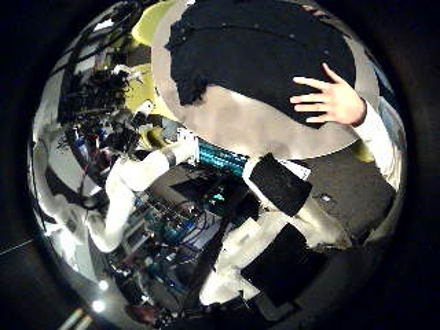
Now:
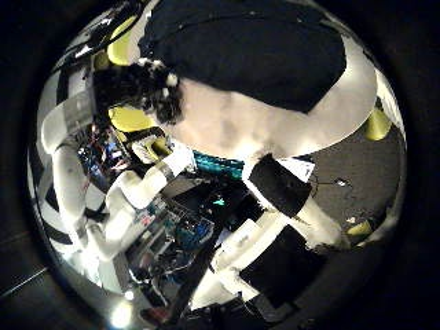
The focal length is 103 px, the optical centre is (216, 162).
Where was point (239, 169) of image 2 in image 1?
[241, 167]
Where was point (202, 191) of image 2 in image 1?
[200, 185]
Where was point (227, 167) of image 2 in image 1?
[229, 162]
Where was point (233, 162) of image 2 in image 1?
[236, 159]
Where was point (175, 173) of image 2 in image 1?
[177, 161]
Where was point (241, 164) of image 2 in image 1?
[244, 161]
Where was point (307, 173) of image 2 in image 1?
[304, 177]
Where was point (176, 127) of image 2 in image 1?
[190, 115]
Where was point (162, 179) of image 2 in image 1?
[165, 164]
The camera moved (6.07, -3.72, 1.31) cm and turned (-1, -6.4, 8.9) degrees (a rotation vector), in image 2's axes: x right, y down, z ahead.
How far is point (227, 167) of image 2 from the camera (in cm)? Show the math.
Same point in image 1: (229, 162)
Lens distortion: small
Corrected for the turn = (229, 162) rotated by (1, 6.4, -8.9) degrees = (241, 157)
Parallax in x = 241 - 227 = 14 px
Pixels from centre = 241 - 216 = 25 px
Depth = (focal length * move right - pixels from centre * move ahead) / parallax = (103 * 6.07 - 25 * 1.31) / 14 = (625.21 - 32.75) / 14 = 592.46 / 14 = 42.3 cm
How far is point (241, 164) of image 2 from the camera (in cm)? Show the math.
Same point in image 1: (244, 161)
Lens distortion: small
Corrected for the turn = (244, 161) rotated by (1, 6.4, -8.9) degrees = (256, 154)
Parallax in x = 256 - 241 = 15 px
Pixels from centre = 256 - 216 = 40 px
Depth = (focal length * move right - pixels from centre * move ahead) / parallax = (103 * 6.07 - 40 * 1.31) / 15 = (625.21 - 52.4) / 15 = 572.81 / 15 = 38.2 cm
